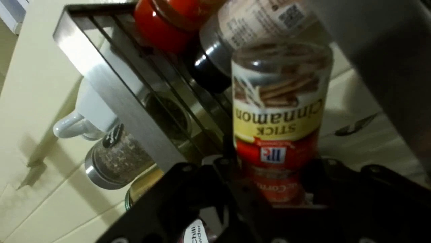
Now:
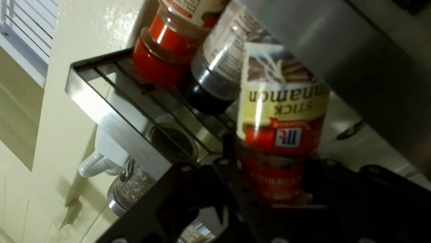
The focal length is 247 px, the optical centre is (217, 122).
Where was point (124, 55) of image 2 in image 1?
[123, 9]
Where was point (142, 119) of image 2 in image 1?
[138, 83]
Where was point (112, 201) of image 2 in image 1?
[90, 167]
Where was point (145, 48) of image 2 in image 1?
[152, 4]
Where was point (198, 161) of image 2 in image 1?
[191, 137]
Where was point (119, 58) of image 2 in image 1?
[118, 12]
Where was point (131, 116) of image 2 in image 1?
[126, 78]
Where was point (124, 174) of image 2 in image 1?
[109, 140]
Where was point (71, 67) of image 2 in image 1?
[65, 10]
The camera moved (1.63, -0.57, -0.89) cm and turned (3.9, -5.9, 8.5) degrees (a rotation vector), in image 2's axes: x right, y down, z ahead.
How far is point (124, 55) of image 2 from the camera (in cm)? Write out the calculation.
Same point in image 1: (123, 9)
Lens distortion: small
With the camera's turn undone = (123, 9) rotated by (-3.9, 5.9, -8.5) degrees = (140, 44)
Parallax in x = 140 - 124 = 16 px
Pixels from centre = 140 - 217 = -77 px
Depth = (focal length * move right - pixels from centre * move ahead) / parallax = (247 * 1.63 - (-77) * (-0.89)) / 16 = (402.61 - 68.53) / 16 = 334.08 / 16 = 20.9 cm
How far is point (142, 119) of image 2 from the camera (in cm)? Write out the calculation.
Same point in image 1: (138, 83)
Lens distortion: small
With the camera's turn undone = (138, 83) rotated by (-3.9, 5.9, -8.5) degrees = (162, 111)
Parallax in x = 162 - 142 = 20 px
Pixels from centre = 162 - 217 = -55 px
Depth = (focal length * move right - pixels from centre * move ahead) / parallax = (247 * 1.63 - (-55) * (-0.89)) / 20 = (402.61 - 48.95) / 20 = 353.66 / 20 = 17.7 cm
